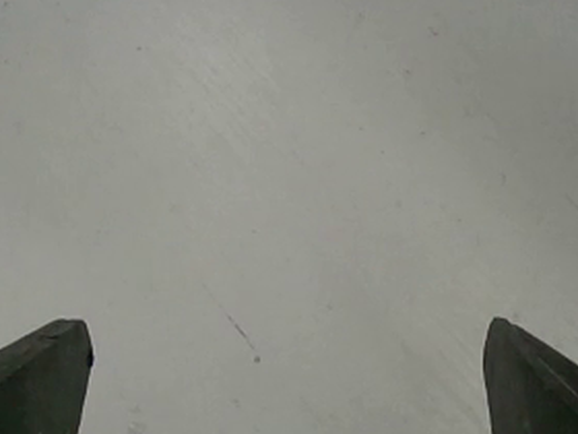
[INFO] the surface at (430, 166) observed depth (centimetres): 33
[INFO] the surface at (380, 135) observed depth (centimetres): 34
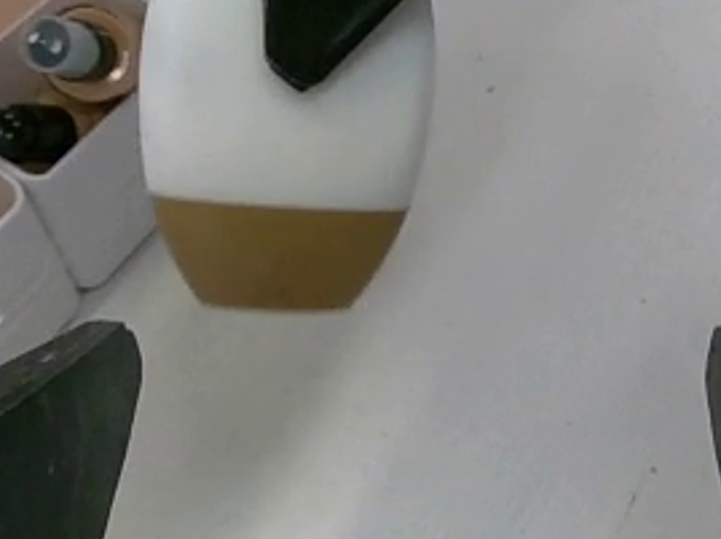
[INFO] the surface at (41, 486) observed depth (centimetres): 12
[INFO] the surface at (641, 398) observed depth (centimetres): 39
